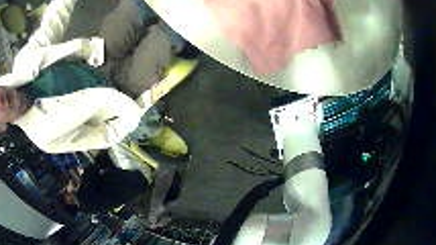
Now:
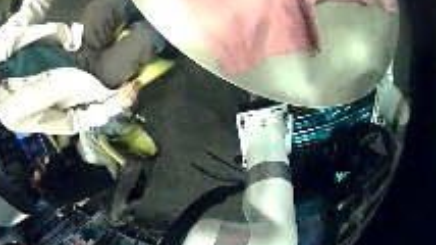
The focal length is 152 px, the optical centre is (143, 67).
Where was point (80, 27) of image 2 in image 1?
[101, 41]
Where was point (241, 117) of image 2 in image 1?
[274, 113]
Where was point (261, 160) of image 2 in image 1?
[297, 152]
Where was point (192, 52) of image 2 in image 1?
[225, 57]
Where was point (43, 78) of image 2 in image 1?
[74, 97]
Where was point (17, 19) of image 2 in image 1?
[38, 38]
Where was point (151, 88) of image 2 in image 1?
[177, 90]
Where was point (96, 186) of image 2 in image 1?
[131, 191]
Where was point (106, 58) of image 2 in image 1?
[129, 65]
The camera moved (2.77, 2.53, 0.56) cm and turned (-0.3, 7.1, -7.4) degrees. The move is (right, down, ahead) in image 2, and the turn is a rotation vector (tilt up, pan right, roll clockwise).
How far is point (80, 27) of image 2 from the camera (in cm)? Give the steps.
In image 1: (101, 41)
Lens distortion: small
Corrected for the turn = (101, 41) rotated by (0.3, -7.1, 7.4) degrees = (84, 32)
Disparity in y = 32 - 27 = 5 px, too small to triangulate
Estimated depth: about 65.8 cm
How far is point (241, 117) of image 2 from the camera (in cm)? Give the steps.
In image 1: (274, 113)
Lens distortion: too large to triangulate
Estimated depth: about 31.3 cm
